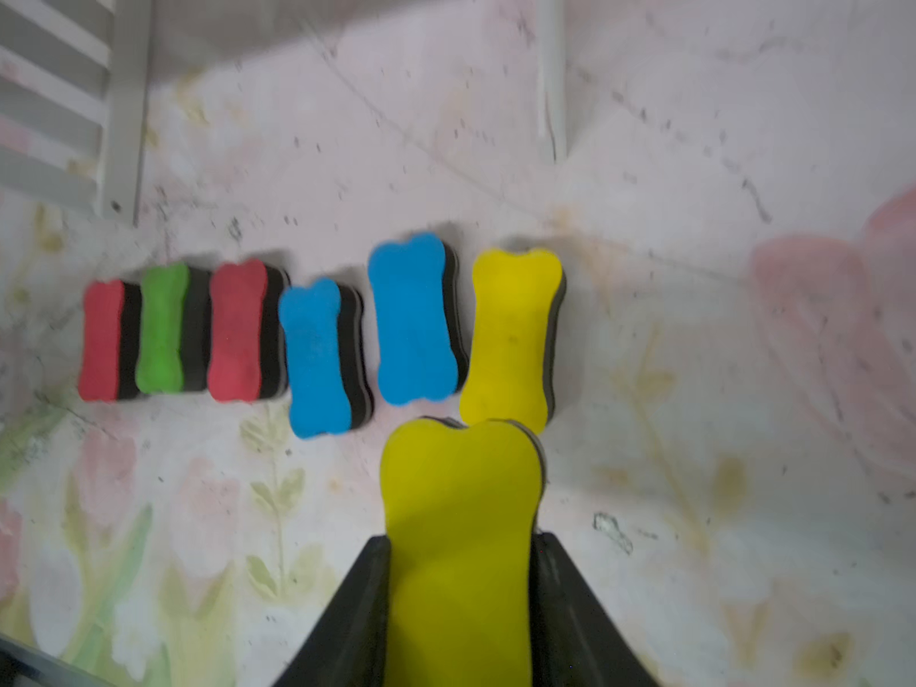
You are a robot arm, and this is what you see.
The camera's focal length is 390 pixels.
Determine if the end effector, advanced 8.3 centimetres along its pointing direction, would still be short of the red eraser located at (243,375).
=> yes
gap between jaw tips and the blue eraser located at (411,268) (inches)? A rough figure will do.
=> 4
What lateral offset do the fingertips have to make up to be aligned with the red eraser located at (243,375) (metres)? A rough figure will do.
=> left 0.11
